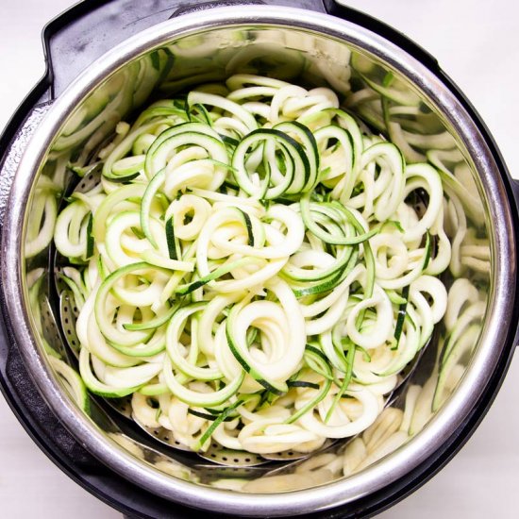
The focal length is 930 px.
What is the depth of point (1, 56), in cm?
53.3
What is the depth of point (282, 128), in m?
0.456
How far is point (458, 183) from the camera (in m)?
0.454
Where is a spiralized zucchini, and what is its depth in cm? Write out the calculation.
Pixel: (255, 267)
Edge pixels: (71, 287), (450, 244)
Size in the image = √((450 - 71)² + (287 - 244)²) = 381 px
Actual size ≈ 18.5 cm
Depth = focal length × actual size / size in the image = 930 × 18.5 / 381 = 45.2 cm
